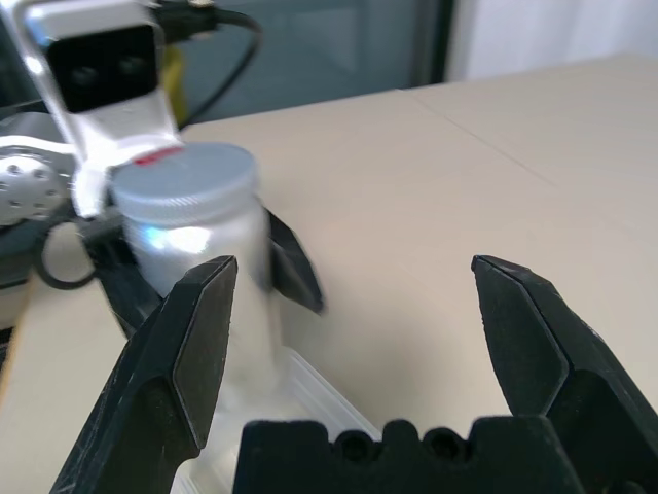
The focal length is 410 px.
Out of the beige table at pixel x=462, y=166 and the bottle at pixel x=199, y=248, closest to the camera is the bottle.
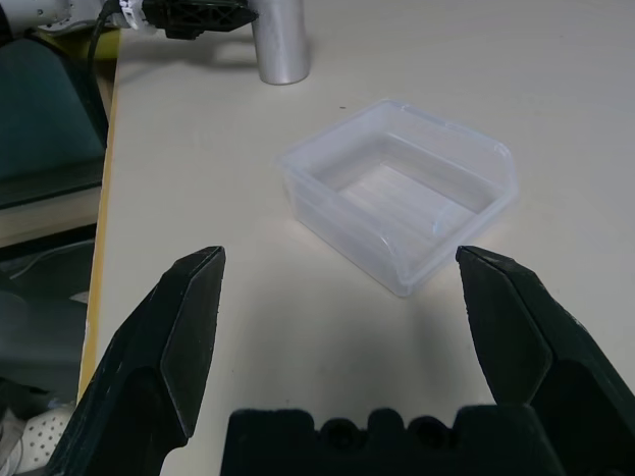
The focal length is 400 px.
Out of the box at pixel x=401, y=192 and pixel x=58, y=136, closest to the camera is the box at pixel x=401, y=192.
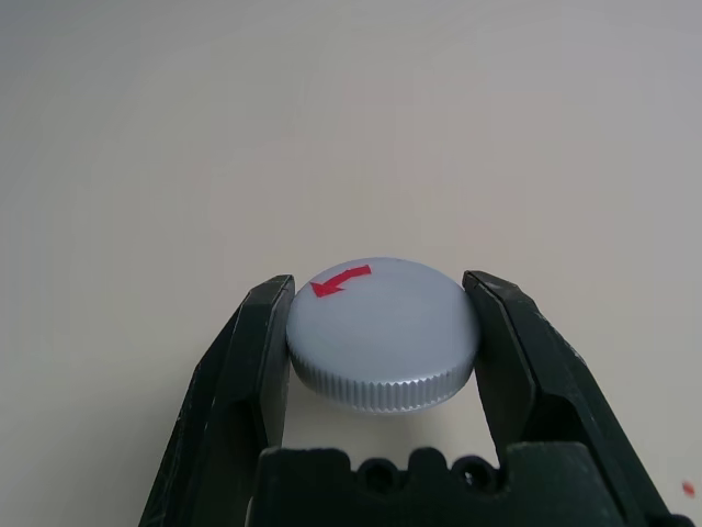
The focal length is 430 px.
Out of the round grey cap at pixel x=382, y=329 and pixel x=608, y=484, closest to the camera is pixel x=608, y=484.
